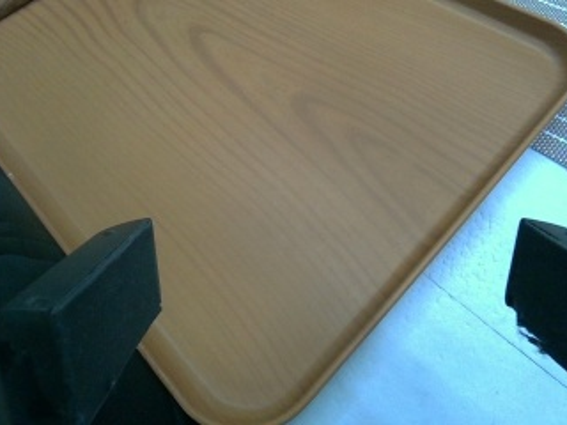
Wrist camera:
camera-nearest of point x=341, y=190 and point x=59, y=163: Point x=341, y=190
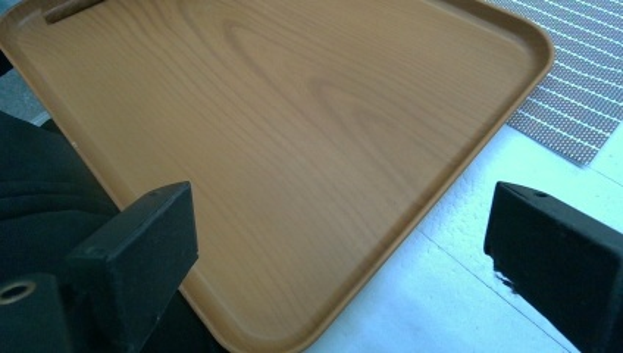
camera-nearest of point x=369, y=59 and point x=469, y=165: Point x=469, y=165
